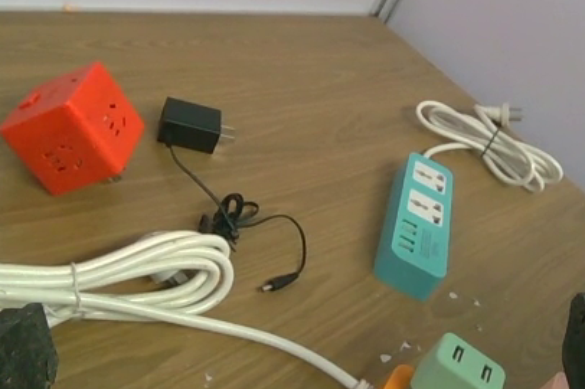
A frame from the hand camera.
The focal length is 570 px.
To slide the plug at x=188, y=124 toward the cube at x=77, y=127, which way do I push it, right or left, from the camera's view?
Left
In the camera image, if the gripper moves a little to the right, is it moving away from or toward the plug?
Away from
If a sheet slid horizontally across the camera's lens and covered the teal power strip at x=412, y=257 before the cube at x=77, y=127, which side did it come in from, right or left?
Right
